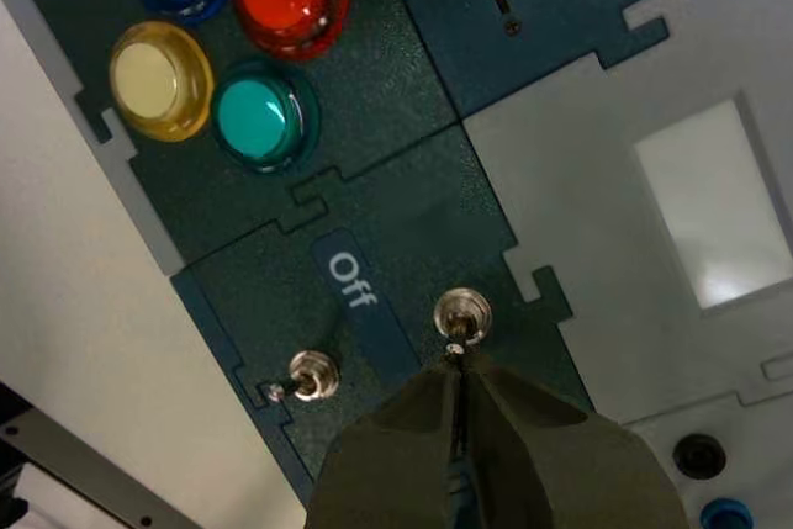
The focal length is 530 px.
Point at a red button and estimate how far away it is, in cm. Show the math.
Pixel: (290, 5)
Edge pixels: (241, 20), (344, 20)
Size in the image = 344 - 241 = 103 px
Physical size ≈ 2.7 cm
Depth = focal length × physical size / size in the image = 530 × 2.7 / 103 = 13.9 cm
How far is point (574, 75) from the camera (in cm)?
13.2
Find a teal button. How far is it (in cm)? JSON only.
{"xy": [259, 116], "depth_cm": 14.3}
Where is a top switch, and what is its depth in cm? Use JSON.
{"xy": [463, 315], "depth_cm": 15.4}
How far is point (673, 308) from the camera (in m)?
0.142
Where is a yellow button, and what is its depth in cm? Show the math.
Pixel: (160, 80)
Edge pixels: (161, 21), (161, 141)
Size in the image = 141 - 21 = 120 px
Physical size ≈ 3.3 cm
Depth = focal length × physical size / size in the image = 530 × 3.3 / 120 = 14.6 cm
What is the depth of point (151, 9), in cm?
14.8
